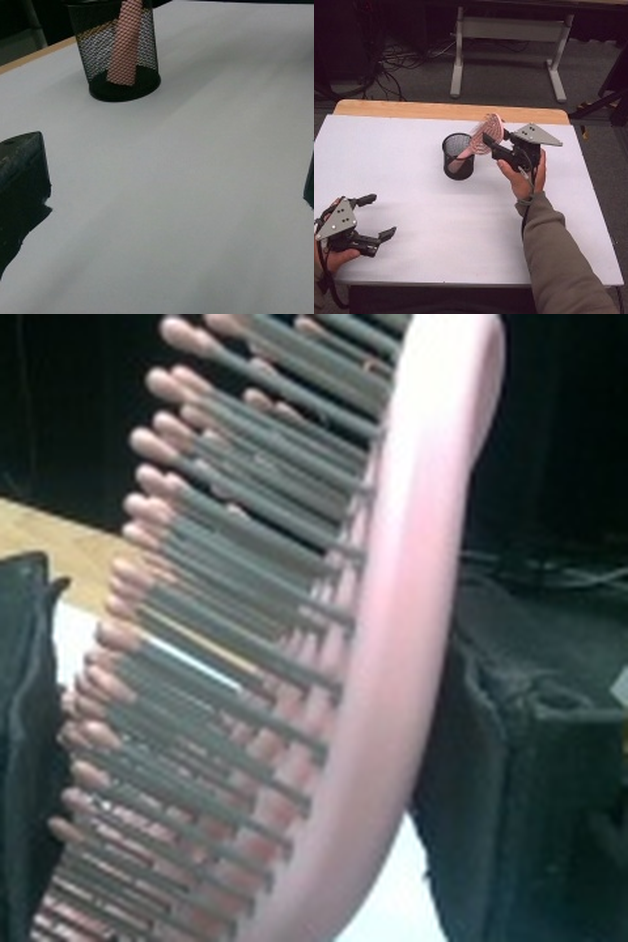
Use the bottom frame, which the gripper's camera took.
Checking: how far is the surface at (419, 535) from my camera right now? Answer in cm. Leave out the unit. 7.3
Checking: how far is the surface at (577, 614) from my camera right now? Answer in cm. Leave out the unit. 176.2
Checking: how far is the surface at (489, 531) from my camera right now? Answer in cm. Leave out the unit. 176.3
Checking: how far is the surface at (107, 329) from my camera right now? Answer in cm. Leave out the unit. 139.5
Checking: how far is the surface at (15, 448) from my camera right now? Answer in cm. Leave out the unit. 146.7
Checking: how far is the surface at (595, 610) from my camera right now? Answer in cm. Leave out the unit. 178.4
